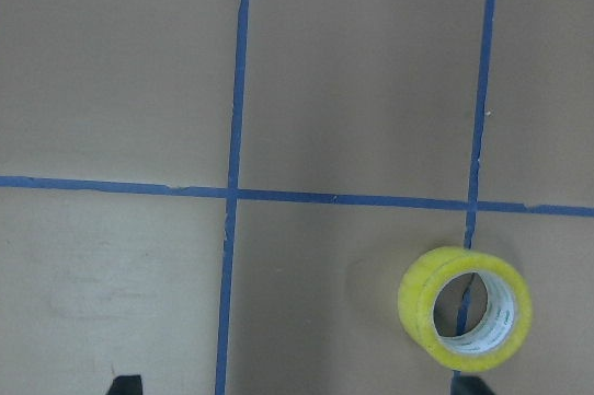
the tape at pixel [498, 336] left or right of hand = right
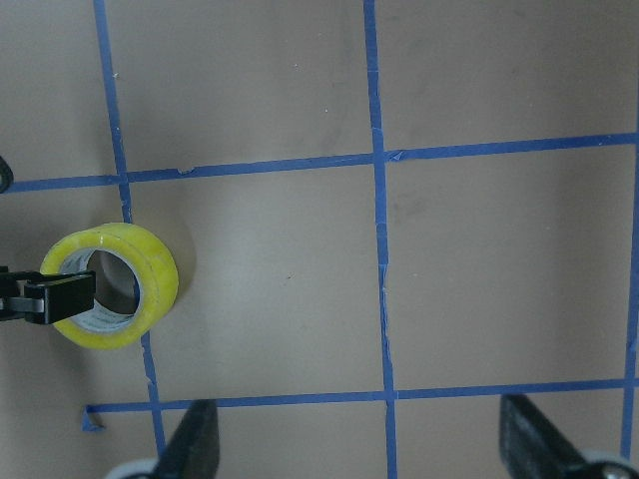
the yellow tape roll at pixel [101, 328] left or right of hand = left
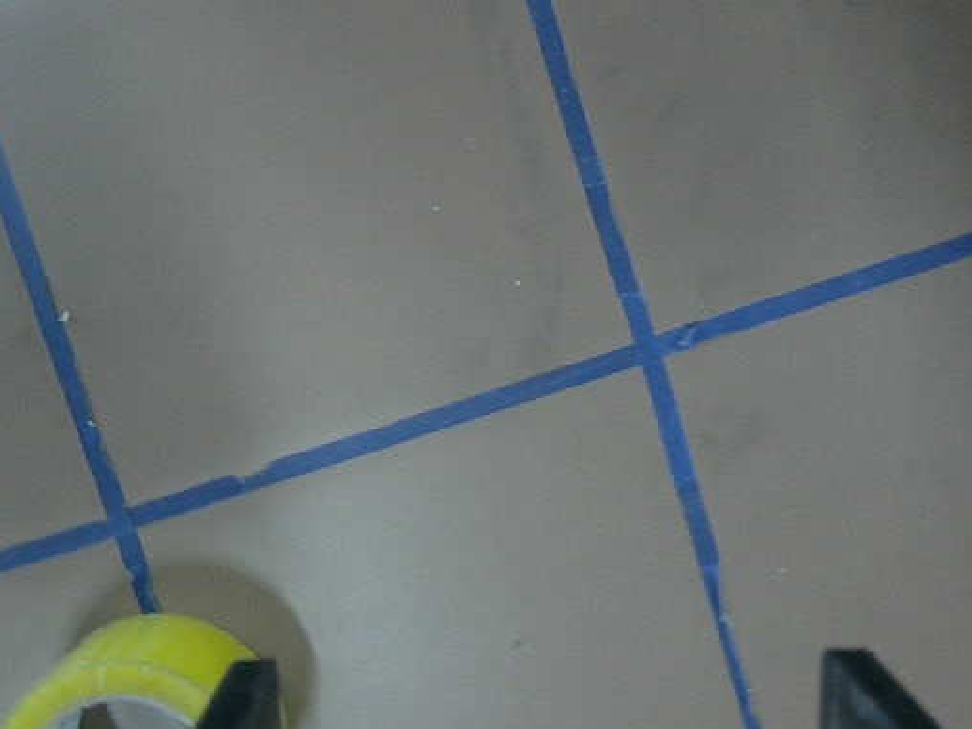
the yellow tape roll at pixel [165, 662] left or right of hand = left
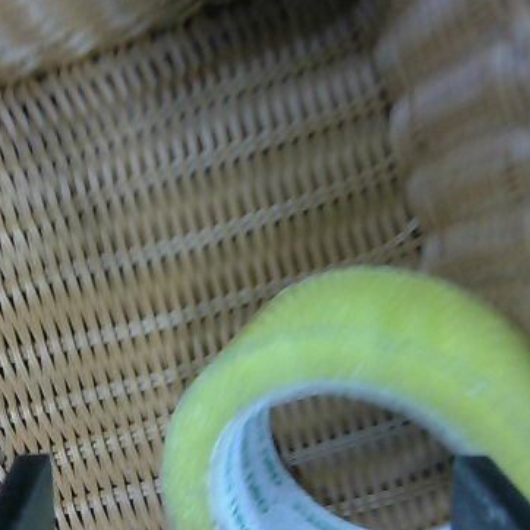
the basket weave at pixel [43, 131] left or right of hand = left
